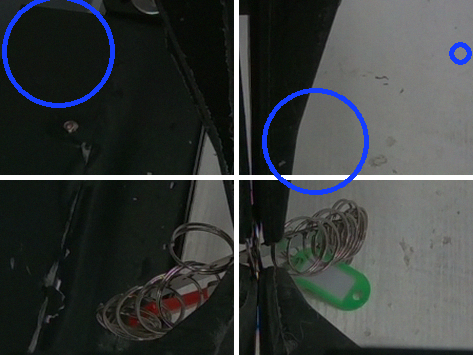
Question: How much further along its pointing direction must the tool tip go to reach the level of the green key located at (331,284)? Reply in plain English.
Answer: It's 2 inches.

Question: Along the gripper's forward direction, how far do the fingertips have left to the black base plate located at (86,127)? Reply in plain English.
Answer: Something like 6 inches.

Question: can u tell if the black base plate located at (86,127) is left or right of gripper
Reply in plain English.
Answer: It's left for the black base plate located at (86,127).

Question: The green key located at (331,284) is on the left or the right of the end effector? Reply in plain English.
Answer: The answer is right.

